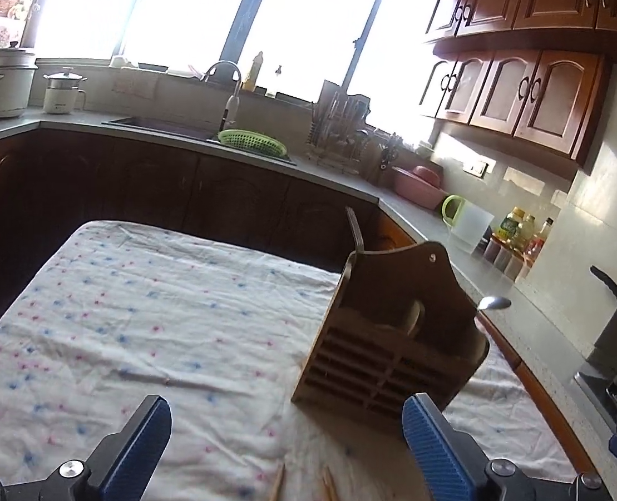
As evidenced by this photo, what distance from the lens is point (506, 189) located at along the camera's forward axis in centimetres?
147.1

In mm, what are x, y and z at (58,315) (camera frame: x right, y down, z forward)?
(-274, 60, 299)

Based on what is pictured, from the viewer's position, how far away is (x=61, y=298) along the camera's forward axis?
0.325 metres

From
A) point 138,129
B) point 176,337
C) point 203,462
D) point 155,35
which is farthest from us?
point 155,35

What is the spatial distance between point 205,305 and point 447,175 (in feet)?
6.067

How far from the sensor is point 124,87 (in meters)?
1.506

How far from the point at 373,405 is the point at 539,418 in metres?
0.393

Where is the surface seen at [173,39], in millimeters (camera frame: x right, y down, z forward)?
(-691, -1188, 1517)

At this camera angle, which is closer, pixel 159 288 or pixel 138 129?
pixel 159 288

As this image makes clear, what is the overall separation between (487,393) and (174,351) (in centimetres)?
46.2

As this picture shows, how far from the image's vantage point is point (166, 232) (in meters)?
0.547

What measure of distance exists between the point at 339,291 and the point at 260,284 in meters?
0.246

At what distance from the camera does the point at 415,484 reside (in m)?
0.270

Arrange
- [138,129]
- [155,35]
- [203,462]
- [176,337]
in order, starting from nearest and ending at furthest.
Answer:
[203,462], [176,337], [138,129], [155,35]

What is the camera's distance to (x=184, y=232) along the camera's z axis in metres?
1.317

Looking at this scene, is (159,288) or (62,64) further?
(62,64)

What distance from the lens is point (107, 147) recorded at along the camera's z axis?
1128 mm

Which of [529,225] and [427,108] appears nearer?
[529,225]

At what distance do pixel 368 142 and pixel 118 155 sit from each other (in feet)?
3.918

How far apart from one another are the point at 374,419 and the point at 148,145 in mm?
1227

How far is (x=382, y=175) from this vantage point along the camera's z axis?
70.79 inches

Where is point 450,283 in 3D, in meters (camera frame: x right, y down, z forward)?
(0.143, 0.029, 0.326)

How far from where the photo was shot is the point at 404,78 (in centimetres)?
182.3
